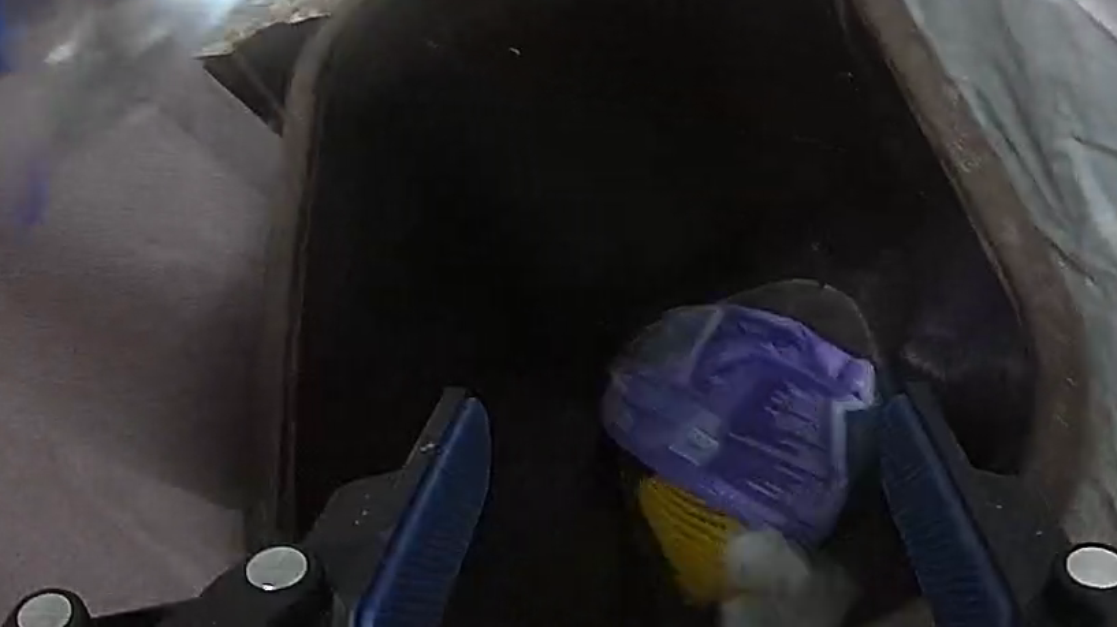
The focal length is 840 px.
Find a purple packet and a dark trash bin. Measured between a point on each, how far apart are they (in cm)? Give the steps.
Purple packet: at (733, 402), depth ≈ 45.3 cm
Dark trash bin: at (665, 88), depth ≈ 39.6 cm
Offset in the image plane ≈ 16.9 cm
Depth offset = 45.3 - 39.6 = 5.7 cm
Straight-line distance = sqrt(offset in the image plane^2 + depth offset^2) = sqrt(16.9^2 + 5.7^2) = 17.8 cm
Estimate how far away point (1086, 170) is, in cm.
24.8
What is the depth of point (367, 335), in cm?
27.2
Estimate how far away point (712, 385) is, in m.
0.463
